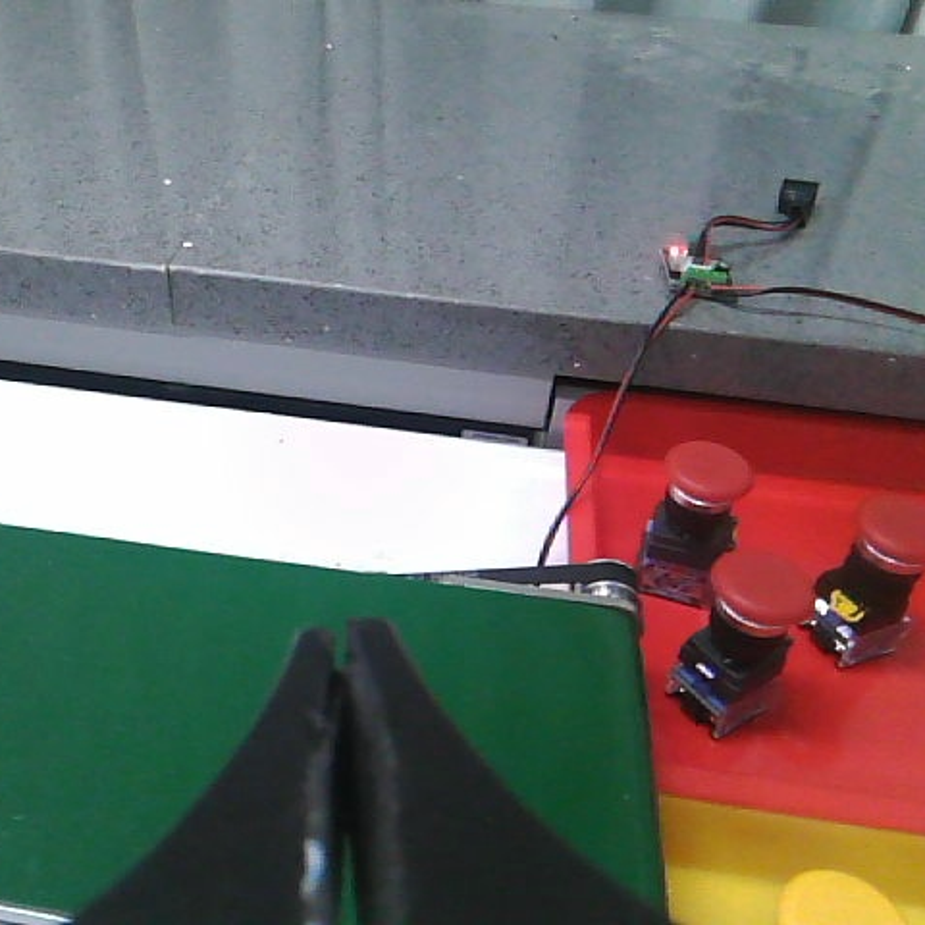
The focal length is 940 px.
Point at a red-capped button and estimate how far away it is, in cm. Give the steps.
Pixel: (712, 473)
Edges: (667, 474), (752, 474)
Span in pixels = 752 - 667 = 85 px
Physical span: about 3.7 cm
Distance = focal length * physical span / span in pixels = 940 * 3.7 / 85 = 40.9 cm
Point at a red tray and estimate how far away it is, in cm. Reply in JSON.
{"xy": [856, 750], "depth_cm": 39.7}
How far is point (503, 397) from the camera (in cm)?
54.8
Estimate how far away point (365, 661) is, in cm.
10.0
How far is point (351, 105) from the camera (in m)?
0.720
